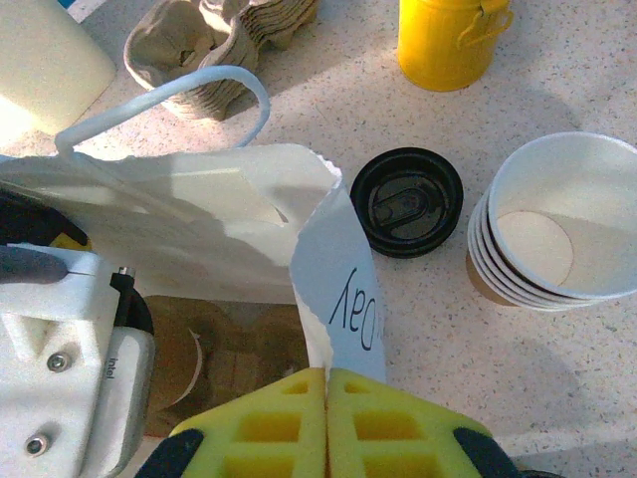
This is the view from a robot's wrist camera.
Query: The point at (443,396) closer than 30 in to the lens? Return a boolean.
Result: true
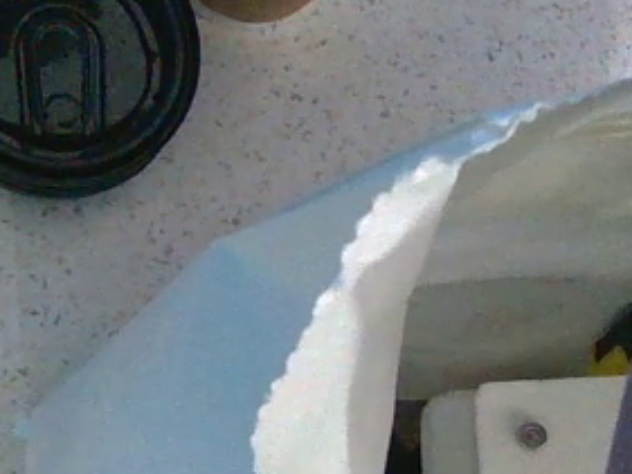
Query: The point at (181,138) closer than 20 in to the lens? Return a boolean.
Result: true
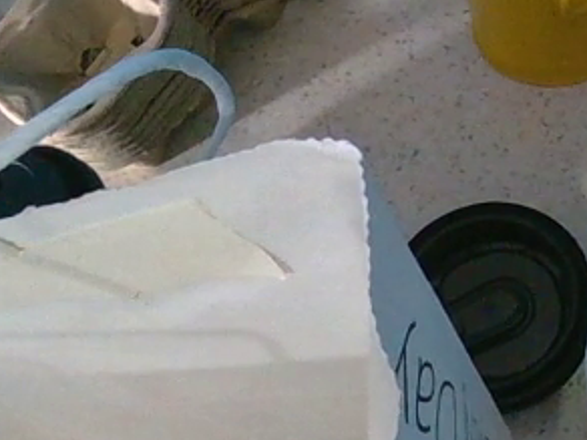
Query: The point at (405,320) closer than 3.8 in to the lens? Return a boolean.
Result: false
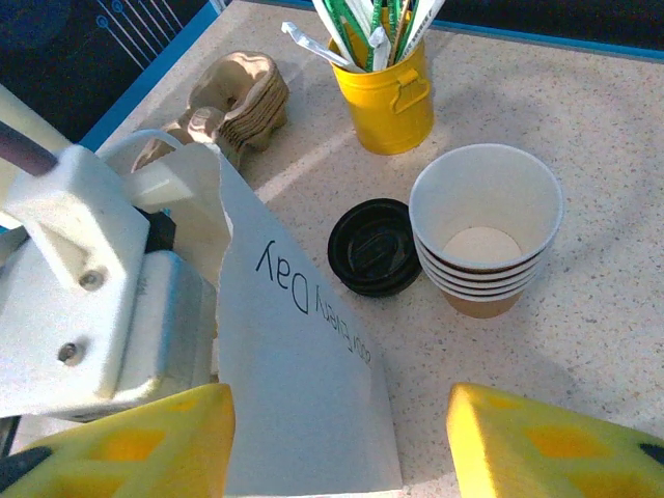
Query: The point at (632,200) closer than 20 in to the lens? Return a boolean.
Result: true
